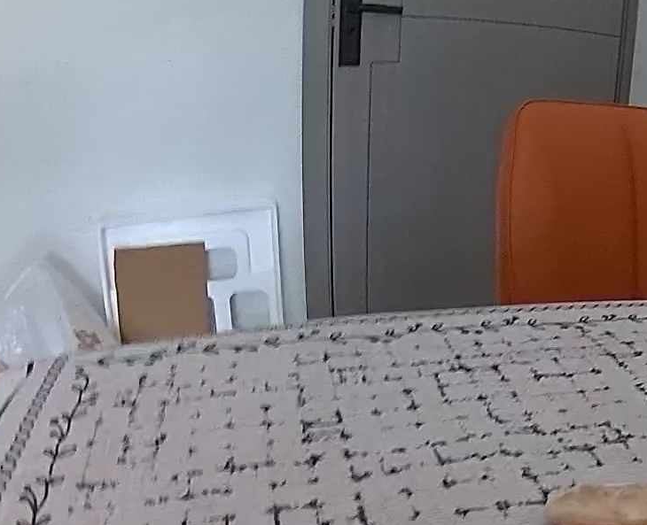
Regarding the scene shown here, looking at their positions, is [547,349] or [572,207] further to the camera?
[572,207]

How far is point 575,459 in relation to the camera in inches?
12.73

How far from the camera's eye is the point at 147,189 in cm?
166.4

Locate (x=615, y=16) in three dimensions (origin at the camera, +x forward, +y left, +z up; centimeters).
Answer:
(162.8, -75.8, 72.5)

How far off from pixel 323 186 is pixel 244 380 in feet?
4.257

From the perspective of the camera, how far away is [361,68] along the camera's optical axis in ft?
5.319

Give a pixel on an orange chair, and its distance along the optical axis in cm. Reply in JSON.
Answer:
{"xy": [642, 203], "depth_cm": 81.7}

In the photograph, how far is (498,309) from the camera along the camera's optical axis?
1.741 ft

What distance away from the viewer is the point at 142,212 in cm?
167.8

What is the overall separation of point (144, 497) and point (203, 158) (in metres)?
1.405

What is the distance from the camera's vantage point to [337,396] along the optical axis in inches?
16.03

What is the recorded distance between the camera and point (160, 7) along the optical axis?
153.4 centimetres

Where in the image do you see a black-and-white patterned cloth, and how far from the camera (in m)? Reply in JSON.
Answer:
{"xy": [385, 433], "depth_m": 0.364}

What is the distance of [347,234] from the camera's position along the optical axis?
1.744m

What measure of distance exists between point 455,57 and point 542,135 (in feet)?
3.125

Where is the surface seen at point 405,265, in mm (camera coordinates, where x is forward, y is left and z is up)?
(1782, -220, -7)

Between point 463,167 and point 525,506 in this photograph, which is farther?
point 463,167

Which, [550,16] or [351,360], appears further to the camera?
[550,16]

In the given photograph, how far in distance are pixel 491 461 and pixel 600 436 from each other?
73mm
